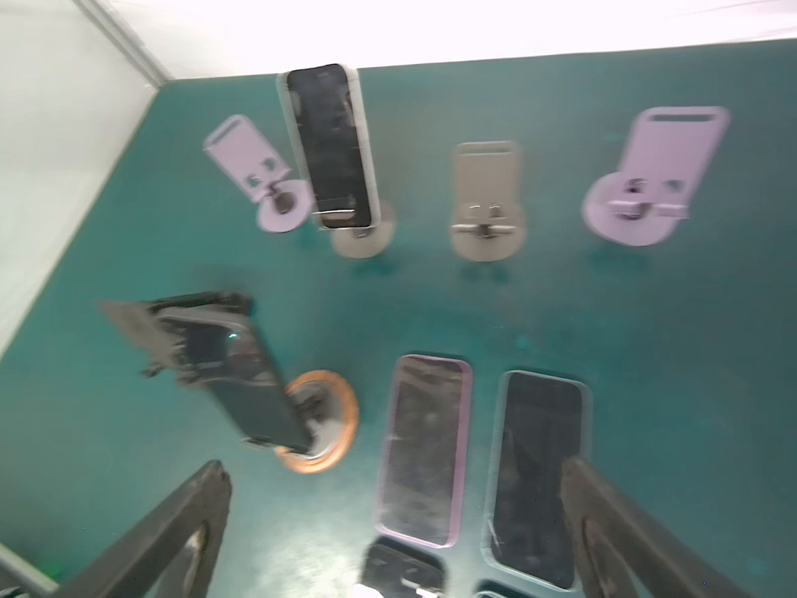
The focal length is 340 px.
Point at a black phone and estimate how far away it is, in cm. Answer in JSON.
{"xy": [320, 92], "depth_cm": 30.7}
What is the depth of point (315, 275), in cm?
42.7
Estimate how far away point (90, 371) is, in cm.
46.2
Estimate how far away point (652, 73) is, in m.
0.41
